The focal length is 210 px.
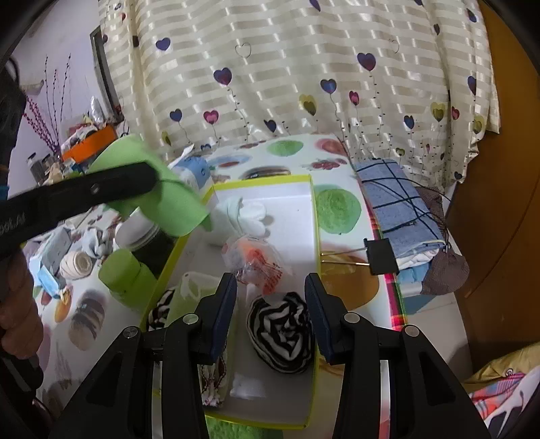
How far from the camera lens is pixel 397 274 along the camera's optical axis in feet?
0.584

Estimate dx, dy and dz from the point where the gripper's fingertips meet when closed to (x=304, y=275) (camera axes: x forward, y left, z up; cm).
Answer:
(6.9, -3.4, -1.1)

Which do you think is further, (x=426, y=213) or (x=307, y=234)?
(x=426, y=213)

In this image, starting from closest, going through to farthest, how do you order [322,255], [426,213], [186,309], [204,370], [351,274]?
[204,370] < [186,309] < [351,274] < [322,255] < [426,213]

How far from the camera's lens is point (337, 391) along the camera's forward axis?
0.370ft

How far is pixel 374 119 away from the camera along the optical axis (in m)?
0.557

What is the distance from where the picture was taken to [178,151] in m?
0.671

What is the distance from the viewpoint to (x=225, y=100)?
582 millimetres

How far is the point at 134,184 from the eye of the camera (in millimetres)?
95

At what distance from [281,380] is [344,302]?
0.088 meters

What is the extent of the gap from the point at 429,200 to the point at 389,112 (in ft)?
1.023

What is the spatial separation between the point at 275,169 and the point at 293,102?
13.60 inches

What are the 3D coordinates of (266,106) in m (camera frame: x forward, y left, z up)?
(0.573, 0.006, 0.375)

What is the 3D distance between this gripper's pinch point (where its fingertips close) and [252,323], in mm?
43

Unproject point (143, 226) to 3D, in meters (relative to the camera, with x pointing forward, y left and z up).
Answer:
(0.216, 0.149, 0.000)

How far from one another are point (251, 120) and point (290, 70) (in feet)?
0.699

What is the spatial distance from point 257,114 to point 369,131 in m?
0.379

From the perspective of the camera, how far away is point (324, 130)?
23.68 inches

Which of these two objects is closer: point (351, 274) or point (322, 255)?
point (351, 274)

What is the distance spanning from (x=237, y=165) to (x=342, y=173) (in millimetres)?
221

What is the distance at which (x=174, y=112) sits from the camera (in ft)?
1.859

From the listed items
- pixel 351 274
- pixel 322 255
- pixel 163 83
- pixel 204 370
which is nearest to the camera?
pixel 204 370

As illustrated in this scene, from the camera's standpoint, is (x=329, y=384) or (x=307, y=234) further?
(x=307, y=234)

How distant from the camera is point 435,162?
0.588 m

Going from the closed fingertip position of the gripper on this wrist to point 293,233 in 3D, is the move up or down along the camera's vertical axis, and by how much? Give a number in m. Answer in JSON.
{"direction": "up", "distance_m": 0.028}

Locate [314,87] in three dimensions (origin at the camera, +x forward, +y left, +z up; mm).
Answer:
(505, -135, 410)

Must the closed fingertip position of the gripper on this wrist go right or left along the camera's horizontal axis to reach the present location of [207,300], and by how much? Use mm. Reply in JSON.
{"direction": "left", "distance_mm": 30}
